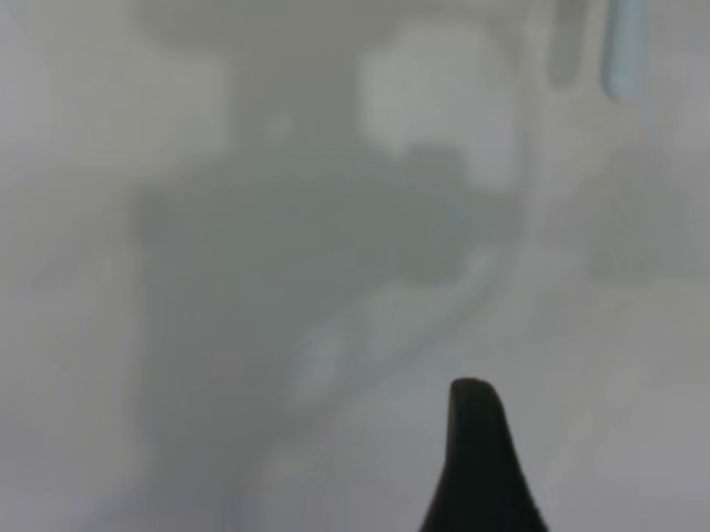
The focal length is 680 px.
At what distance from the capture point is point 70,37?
0.278 meters

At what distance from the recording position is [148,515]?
0.335m

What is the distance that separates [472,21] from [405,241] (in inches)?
3.88

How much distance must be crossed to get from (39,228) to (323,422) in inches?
6.13

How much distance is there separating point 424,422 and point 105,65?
23.6cm

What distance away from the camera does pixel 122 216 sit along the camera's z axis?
0.297 metres

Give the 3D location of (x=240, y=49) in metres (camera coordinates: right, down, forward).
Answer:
(-0.051, -0.094, 0.285)

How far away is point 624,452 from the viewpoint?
0.351m

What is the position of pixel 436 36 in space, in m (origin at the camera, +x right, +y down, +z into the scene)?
(0.032, -0.102, 0.292)

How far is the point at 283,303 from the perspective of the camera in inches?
12.37

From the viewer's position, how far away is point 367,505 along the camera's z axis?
1.134 ft

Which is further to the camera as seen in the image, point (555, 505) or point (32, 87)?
point (555, 505)

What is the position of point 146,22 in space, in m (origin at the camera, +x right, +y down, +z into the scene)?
(-0.088, -0.103, 0.279)

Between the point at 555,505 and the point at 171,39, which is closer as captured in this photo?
the point at 171,39

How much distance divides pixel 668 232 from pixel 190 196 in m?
0.221

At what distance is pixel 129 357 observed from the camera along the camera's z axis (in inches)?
12.35

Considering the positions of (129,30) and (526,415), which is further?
(526,415)

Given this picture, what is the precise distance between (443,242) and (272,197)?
81 millimetres

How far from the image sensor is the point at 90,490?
1.078ft

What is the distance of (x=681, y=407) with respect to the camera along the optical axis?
0.348m

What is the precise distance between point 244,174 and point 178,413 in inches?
4.66
